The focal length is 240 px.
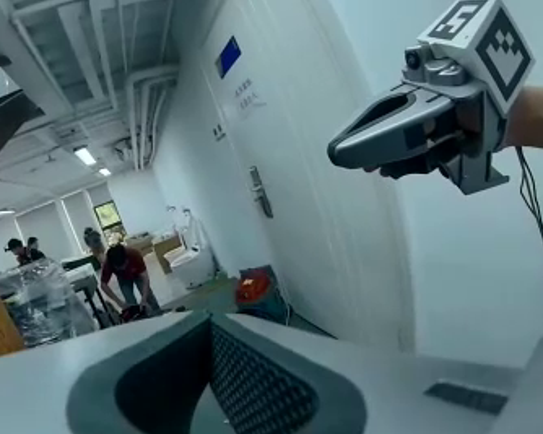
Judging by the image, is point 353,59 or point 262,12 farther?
point 262,12

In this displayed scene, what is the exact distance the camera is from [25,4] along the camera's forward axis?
0.632 meters

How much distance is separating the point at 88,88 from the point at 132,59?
2.162ft

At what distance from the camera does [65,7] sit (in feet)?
2.313

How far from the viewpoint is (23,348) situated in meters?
0.389

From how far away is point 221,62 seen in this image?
1278mm

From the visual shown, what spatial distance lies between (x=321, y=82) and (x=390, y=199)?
487 millimetres

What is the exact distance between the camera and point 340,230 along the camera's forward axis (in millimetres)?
1132

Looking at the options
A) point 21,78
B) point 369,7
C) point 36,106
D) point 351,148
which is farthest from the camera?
point 36,106

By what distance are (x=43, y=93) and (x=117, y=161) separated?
8.662 ft

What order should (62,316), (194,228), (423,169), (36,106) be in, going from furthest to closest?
(194,228)
(36,106)
(62,316)
(423,169)

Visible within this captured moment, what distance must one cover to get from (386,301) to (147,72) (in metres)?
2.356

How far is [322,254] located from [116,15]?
2010 millimetres

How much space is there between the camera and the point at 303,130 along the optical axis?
104.8 centimetres

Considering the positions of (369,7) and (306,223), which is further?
(306,223)

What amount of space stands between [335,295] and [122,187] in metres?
4.419

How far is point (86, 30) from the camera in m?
0.977

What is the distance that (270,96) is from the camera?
110.7 centimetres

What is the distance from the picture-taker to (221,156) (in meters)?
1.922

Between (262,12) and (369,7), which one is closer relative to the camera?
(369,7)

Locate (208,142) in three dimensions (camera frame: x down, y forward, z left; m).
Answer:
(-0.659, 2.027, 0.532)

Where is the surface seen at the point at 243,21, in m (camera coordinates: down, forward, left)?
(-0.940, 0.978, 0.091)

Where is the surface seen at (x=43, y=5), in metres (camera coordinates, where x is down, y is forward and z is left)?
(-1.079, 0.612, 1.076)
